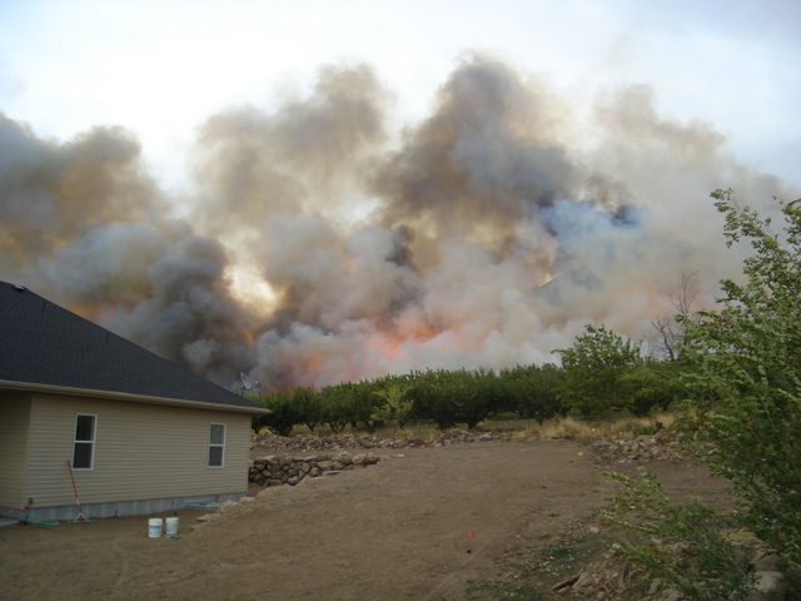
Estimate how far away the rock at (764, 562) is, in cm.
555.5
